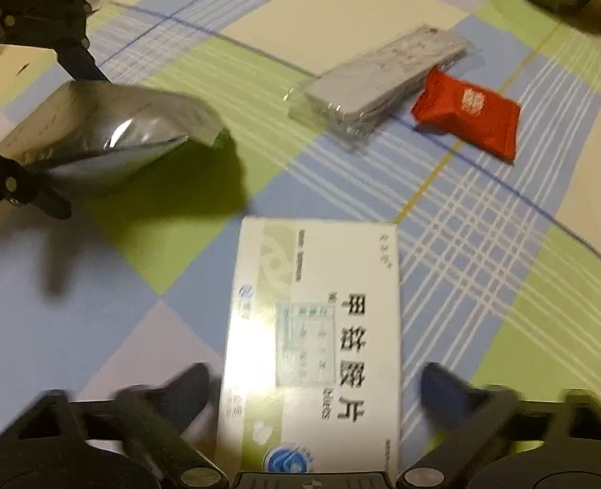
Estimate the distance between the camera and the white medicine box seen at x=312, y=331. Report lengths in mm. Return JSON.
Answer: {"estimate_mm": 130}
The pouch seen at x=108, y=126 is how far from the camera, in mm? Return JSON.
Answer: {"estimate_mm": 156}
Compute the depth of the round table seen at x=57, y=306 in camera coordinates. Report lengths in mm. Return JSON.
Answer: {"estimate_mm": 184}
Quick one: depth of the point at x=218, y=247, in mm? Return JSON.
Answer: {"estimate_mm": 193}
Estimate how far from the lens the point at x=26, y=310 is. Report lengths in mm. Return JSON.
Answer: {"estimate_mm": 184}
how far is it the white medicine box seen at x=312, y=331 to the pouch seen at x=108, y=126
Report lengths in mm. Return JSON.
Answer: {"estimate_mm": 130}
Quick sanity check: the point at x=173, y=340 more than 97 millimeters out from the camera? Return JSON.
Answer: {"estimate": true}
